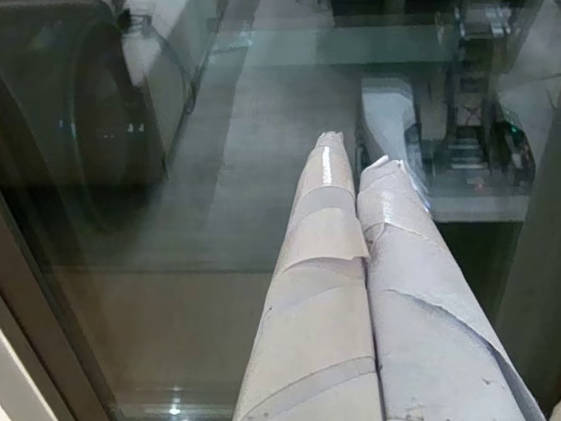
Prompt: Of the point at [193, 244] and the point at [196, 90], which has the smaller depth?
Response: the point at [196, 90]

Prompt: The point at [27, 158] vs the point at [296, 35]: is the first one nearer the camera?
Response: no

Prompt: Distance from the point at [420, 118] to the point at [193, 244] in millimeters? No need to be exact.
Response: 393 millimetres

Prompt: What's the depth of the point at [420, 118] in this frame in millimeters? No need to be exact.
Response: 739 millimetres

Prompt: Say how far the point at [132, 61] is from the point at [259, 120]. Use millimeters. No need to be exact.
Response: 167 millimetres

